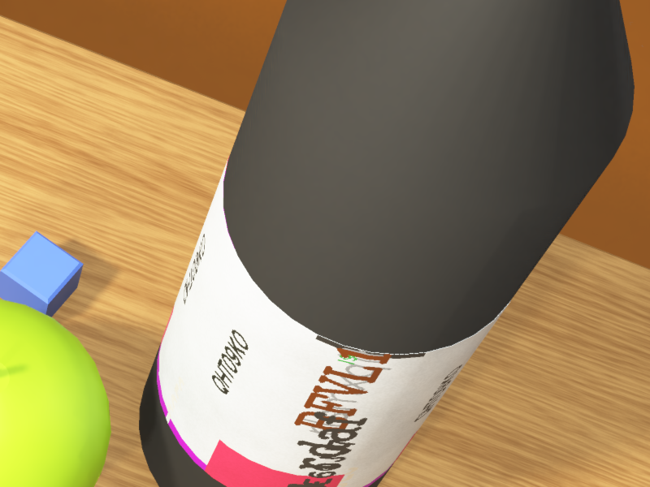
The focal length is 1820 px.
Is the camera more than 20 centimeters away from the spot at (475, 105)?
Yes
Checking: how far is the cube located at (40, 275) from my camera right now? No need to be exact.
The depth is 62 centimeters.
Depth estimate for the spot at (189, 239), please. No need to be exact.
Looks like 66 centimeters.
Give the 3D distance separating the spot at (303, 426) and the cube located at (40, 275). No need to be exact.
Estimated: 14 centimeters.
From the camera, how far is the spot at (162, 97)? No need to be exact.
Somewhere near 69 centimeters.
Which of these two is further from the camera: the spot at (303, 426), the spot at (607, 446)?
My answer is the spot at (607, 446).
what is distance of the spot at (419, 385) to the camera
No need to be exact.
Maybe 51 centimeters.
